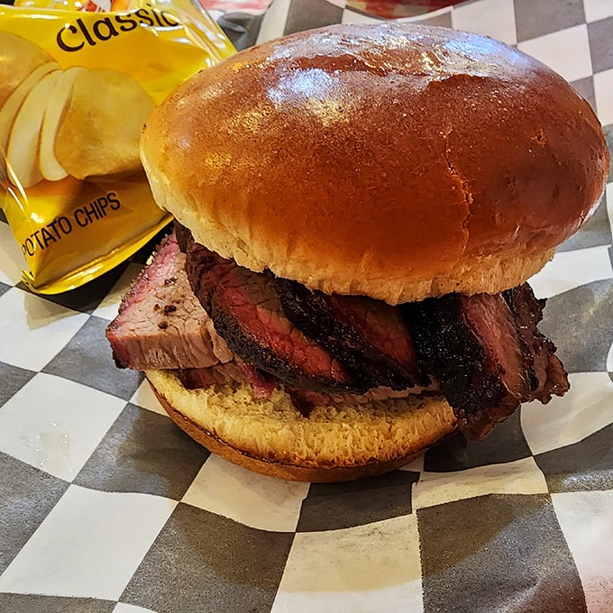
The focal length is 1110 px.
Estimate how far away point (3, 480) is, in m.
0.307
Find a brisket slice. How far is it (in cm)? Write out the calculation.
Location: (261, 324)
Opposite edges: (187, 256), (364, 389)
Span in pixels = √((364 - 187)² + (389 - 256)²) = 221 px
Real span ≈ 5.6 cm
Distance from the camera = focal length · real span / span in pixels = 1110 · 5.6 / 221 = 28.1 cm
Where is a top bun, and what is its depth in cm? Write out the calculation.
Location: (379, 160)
Opposite edges: (141, 152), (607, 167)
Span in pixels = √((607 - 141)² + (167 - 152)²) = 466 px
Real span ≈ 11.2 cm
Distance from the camera = focal length · real span / span in pixels = 1110 · 11.2 / 466 = 26.7 cm
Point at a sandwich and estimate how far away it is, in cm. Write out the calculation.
Location: (356, 246)
Opposite edges: (176, 419), (544, 66)
Span in pixels = √((544 - 176)² + (419 - 66)²) = 510 px
Real span ≈ 12.7 cm
Distance from the camera = focal length · real span / span in pixels = 1110 · 12.7 / 510 = 27.6 cm
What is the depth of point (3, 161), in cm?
38.7
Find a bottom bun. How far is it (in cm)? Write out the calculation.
Location: (305, 435)
Opposite edges: (167, 411), (453, 430)
Span in pixels = √((453 - 167)² + (430 - 411)²) = 287 px
Real span ≈ 7.8 cm
Distance from the camera = focal length · real span / span in pixels = 1110 · 7.8 / 287 = 30.2 cm
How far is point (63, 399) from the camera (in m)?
0.342
